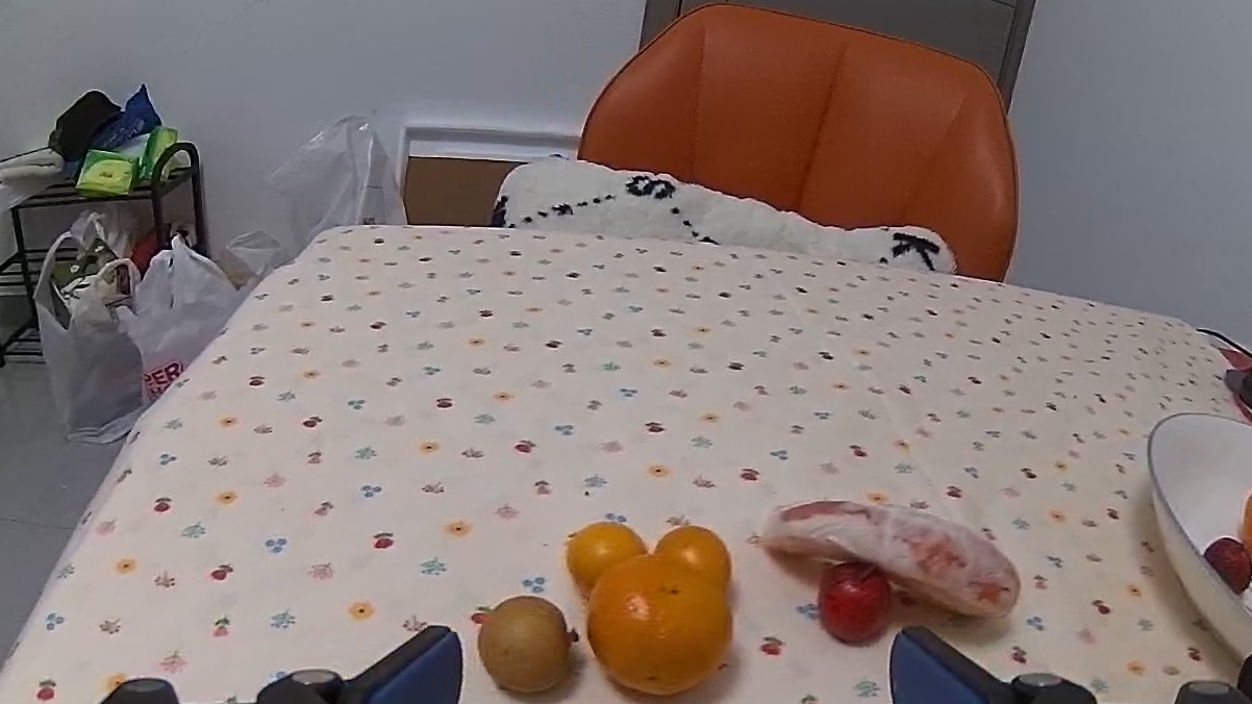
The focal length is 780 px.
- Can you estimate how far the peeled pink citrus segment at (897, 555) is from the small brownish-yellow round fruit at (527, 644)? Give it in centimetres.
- 11.1 centimetres
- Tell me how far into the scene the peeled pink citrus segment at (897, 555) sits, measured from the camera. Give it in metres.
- 0.227 metres
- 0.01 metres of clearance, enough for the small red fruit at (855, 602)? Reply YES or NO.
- NO
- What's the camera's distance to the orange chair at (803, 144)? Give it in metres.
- 0.820 metres
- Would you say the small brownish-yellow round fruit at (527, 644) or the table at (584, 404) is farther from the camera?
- The table
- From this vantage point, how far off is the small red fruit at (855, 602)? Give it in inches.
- 9.3 inches
